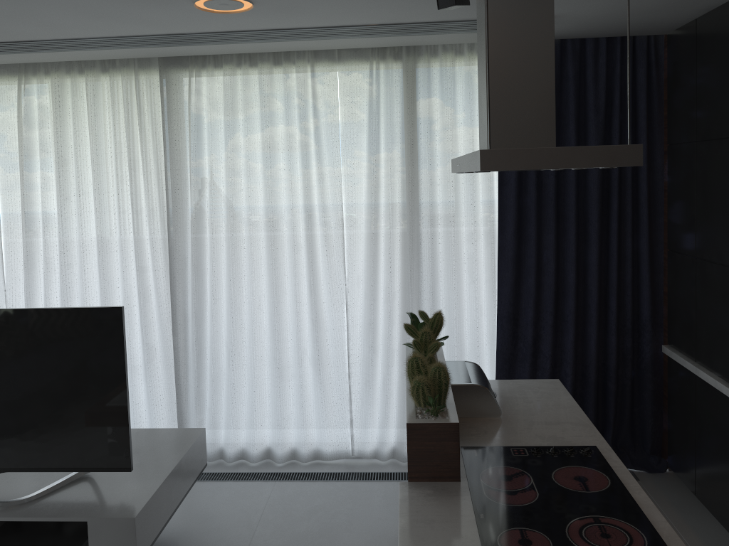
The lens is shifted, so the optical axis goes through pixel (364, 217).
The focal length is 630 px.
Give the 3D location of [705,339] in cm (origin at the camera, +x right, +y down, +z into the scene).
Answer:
(173, 62, 319)

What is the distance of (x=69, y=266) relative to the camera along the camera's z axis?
13.1 ft

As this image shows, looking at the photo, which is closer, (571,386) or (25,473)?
(25,473)

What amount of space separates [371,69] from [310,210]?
93 cm

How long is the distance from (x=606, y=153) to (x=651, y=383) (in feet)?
8.31

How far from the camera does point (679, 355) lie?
11.3 feet

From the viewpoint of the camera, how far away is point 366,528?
10.5ft

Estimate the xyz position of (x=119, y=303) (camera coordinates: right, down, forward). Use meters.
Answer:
(-1.57, 0.56, 4.04)

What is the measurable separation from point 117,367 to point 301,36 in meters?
1.87

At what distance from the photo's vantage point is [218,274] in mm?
3942

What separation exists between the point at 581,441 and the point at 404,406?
162 cm

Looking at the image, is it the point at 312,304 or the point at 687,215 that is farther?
the point at 312,304

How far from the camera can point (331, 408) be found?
394 cm

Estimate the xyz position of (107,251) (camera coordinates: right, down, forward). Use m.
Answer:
(-1.62, 0.22, 3.98)

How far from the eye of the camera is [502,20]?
7.50 feet

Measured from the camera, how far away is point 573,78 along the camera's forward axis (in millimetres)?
3626

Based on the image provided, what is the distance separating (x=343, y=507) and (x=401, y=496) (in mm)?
1572

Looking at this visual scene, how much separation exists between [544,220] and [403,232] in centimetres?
84

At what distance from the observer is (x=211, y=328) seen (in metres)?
3.94

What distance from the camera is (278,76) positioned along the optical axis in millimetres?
3852

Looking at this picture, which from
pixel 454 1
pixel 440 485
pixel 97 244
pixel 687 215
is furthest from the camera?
pixel 97 244

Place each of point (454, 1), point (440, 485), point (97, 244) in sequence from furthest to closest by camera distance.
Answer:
1. point (97, 244)
2. point (454, 1)
3. point (440, 485)

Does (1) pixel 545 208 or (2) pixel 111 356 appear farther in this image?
(1) pixel 545 208
